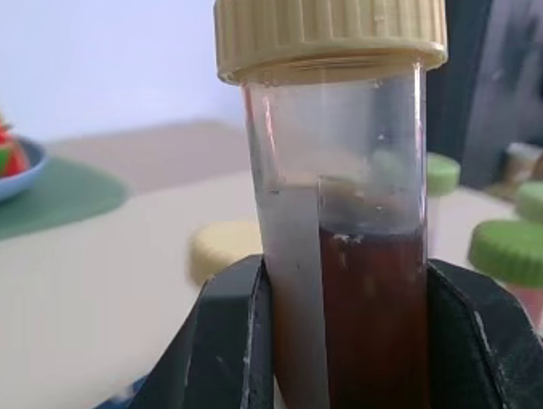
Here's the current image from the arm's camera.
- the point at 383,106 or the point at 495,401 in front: point at 495,401
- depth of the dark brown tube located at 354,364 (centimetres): 8.5
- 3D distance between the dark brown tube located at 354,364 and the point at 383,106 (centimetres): 3.5
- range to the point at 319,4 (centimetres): 7.8
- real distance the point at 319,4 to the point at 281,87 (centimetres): 1.3
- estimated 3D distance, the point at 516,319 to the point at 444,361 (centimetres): 1.2
